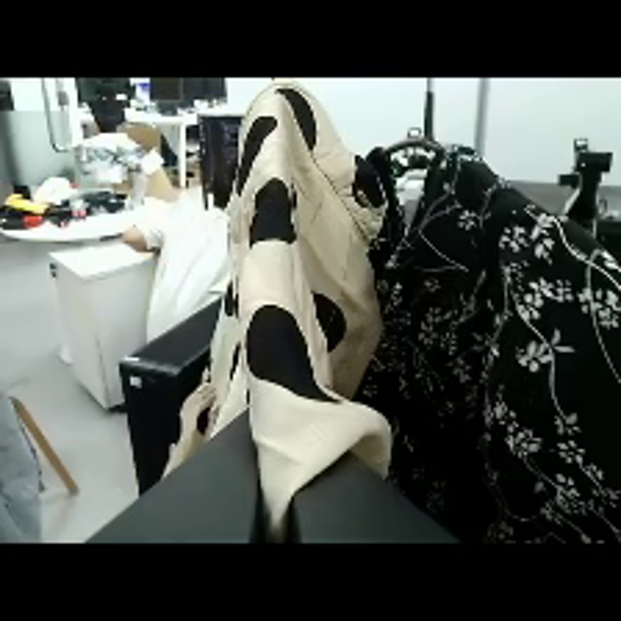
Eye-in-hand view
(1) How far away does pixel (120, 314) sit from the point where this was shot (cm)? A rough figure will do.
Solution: 315
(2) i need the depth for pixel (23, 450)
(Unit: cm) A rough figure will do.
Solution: 103
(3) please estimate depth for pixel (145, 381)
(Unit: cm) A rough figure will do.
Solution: 222
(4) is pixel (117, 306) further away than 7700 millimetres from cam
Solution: No
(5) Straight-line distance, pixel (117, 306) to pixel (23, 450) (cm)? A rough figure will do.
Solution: 216
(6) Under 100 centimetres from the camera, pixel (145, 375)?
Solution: No
